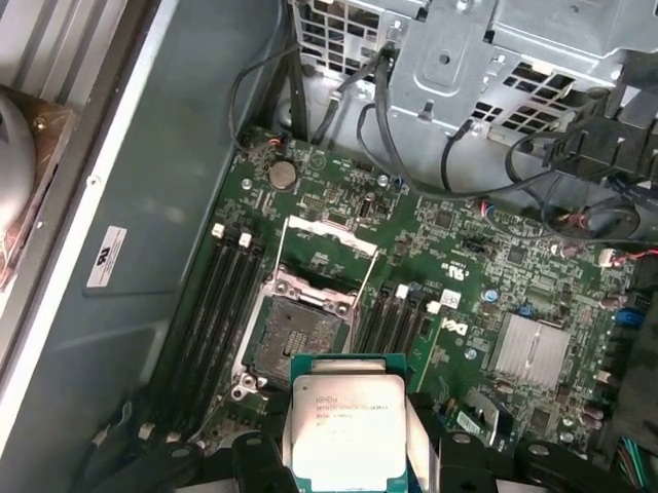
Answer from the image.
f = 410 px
Is the spot at x=64, y=100 nearer to the point the photo was taken from than the spot at x=565, y=144? no
Depth of the spot located at x=321, y=231 from the viewer? Measure in centimetres. 30.1 cm
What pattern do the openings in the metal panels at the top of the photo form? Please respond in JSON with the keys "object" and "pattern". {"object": "metal panels", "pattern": "grid"}
Work out how far the spot at x=559, y=451 is from the camera's viewpoint. Measure in centimetres. 10.4 cm
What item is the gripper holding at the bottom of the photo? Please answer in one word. CPU
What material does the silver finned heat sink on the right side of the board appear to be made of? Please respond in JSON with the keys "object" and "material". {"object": "heat sink", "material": "metal"}
The spot at x=269, y=23: less than 10 cm from camera? no
